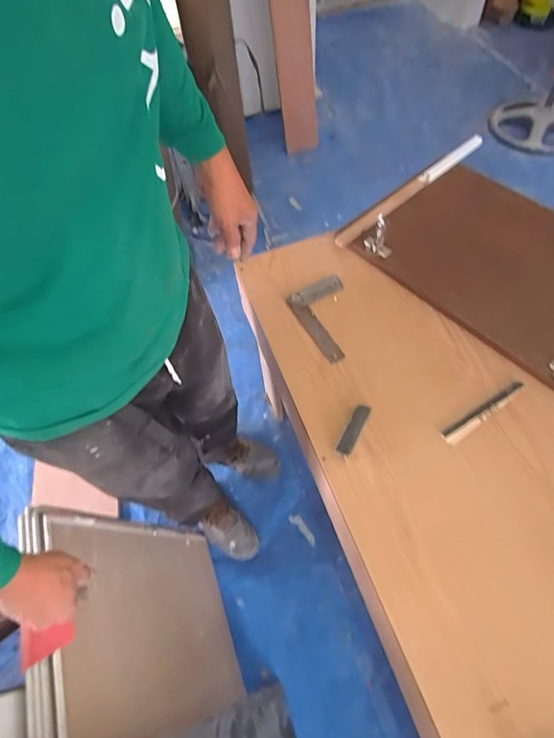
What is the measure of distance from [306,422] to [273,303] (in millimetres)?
288

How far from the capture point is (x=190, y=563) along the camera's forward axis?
112.6 centimetres

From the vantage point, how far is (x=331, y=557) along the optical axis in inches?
47.27

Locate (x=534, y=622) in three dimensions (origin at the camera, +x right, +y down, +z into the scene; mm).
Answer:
(364, 358, 592)

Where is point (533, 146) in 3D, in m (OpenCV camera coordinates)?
(1.282, -1.114, 2.097)

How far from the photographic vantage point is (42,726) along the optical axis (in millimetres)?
590

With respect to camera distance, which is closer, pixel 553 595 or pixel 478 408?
pixel 553 595

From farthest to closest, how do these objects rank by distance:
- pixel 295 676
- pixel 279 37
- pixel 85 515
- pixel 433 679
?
pixel 279 37
pixel 295 676
pixel 85 515
pixel 433 679

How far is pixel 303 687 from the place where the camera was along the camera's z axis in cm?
106.7

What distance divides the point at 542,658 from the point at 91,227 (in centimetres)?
75.0

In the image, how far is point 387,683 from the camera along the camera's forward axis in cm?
106.0

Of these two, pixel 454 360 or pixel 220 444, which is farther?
pixel 220 444

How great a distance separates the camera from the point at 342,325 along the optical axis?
88.1 centimetres

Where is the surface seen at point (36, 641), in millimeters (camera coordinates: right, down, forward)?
(-362, 411, 632)

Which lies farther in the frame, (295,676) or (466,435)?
(295,676)

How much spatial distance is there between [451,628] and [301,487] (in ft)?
2.453

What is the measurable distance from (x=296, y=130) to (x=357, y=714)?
2331 mm

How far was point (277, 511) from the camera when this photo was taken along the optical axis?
4.255 feet

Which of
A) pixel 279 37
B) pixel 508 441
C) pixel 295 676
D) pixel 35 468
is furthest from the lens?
pixel 279 37

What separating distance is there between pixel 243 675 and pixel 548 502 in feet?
2.884

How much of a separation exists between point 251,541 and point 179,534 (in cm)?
21.6

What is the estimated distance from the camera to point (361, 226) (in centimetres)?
95.8

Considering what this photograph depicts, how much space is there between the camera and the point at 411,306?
918 millimetres
